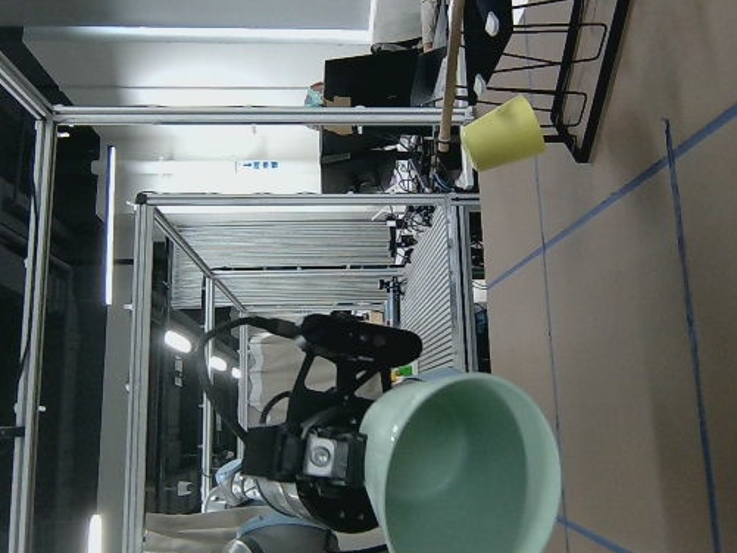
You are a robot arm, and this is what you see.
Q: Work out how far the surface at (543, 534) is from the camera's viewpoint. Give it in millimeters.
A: 342
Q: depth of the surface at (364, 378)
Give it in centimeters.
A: 48
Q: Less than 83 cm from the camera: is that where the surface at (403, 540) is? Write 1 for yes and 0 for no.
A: 1
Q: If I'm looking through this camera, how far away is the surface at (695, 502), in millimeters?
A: 619
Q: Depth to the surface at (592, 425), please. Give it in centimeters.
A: 86
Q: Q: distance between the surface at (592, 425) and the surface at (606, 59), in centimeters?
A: 45
